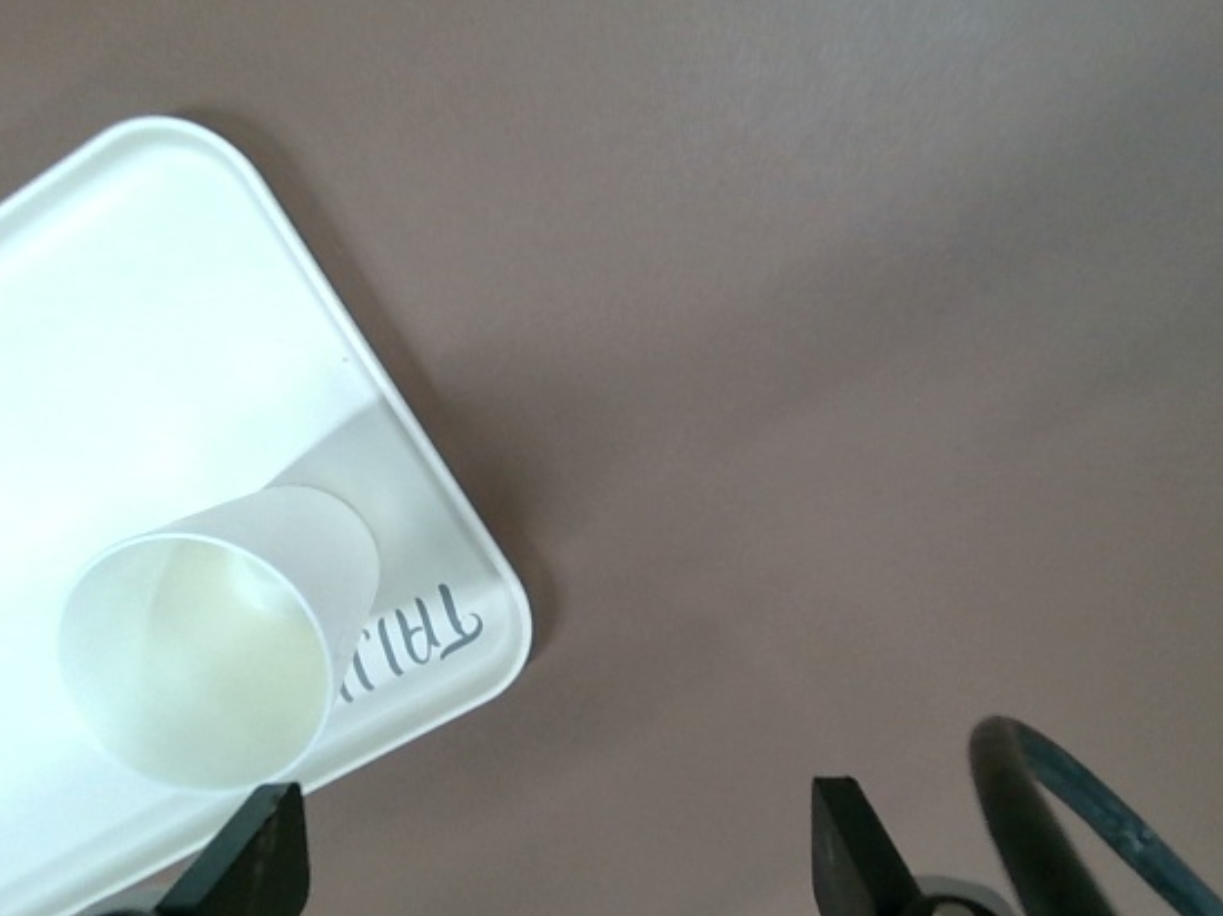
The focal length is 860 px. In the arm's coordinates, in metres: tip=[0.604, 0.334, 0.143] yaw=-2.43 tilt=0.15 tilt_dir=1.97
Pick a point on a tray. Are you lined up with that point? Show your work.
Tray: at (96, 343)
Spot straight below the gripper: (598, 541)
Offset right in the picture: about -0.168 m
Offset up in the picture: about 0.072 m
Picture right, in the arm's axes = (cos(yaw), sin(yaw)) = (cos(-2.43), sin(-2.43)) = (-0.757, -0.653)
Picture up, in the arm's axes = (-sin(yaw), cos(yaw)) = (0.653, -0.757)
Move = offset right * picture right + offset up * picture up = -0.168 * (-0.757, -0.653) + 0.072 * (0.653, -0.757) = (0.174, 0.055) m
New position = tip + move = (0.604, 0.334) + (0.174, 0.055) = (0.778, 0.389) m
Length of the move = sqrt(0.174^2 + 0.055^2) = 0.182 m
Lined up (within 0.02 m)? 0.182 >= 0.02, so no
